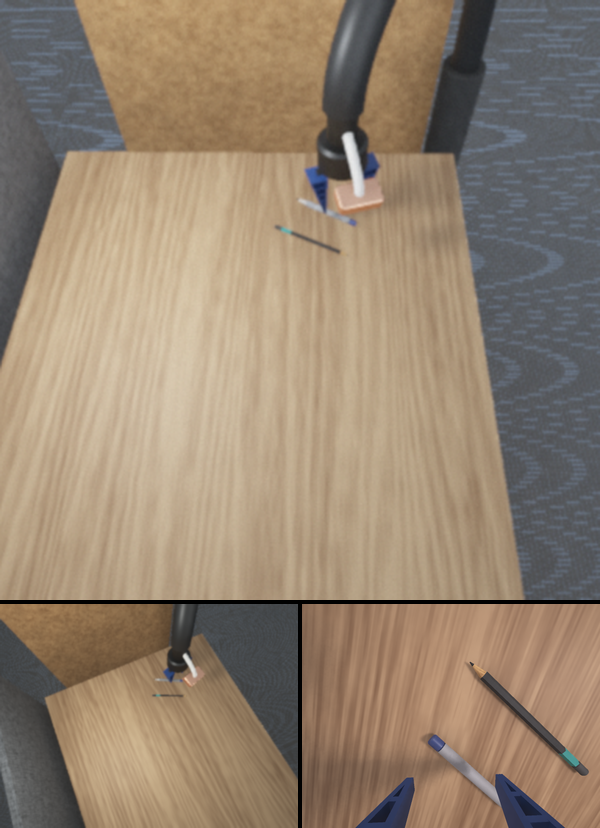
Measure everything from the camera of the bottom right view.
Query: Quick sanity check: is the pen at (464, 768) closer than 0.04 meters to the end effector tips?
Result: Yes.
